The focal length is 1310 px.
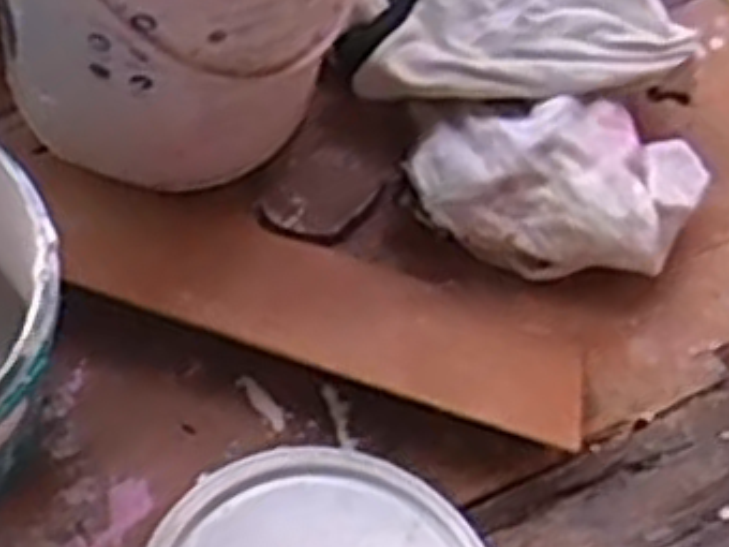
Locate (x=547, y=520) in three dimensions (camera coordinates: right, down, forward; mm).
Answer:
(91, 126, 683)

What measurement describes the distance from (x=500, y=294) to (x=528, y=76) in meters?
0.117

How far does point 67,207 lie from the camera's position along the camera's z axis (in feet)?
2.282

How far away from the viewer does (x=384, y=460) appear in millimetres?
674

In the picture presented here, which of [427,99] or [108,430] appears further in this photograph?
[427,99]

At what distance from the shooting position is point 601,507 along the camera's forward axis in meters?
0.697

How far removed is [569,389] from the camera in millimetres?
698

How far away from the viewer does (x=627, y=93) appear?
2.443ft

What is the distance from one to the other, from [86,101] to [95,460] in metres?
0.183

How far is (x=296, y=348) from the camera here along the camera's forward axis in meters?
0.657

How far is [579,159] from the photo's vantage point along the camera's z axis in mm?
721

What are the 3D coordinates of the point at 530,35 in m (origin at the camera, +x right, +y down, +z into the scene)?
(0.086, -0.127, 0.745)

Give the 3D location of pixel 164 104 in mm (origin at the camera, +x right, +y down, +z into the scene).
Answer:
(-99, -83, 647)

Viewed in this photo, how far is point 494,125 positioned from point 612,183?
7.0 centimetres

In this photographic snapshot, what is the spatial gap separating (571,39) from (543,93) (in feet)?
0.105

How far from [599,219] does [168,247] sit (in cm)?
22.6

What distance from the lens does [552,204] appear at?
71.9 centimetres

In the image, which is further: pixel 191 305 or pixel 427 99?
pixel 427 99

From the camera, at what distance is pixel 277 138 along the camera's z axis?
742 mm

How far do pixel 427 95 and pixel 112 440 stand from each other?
0.264 meters
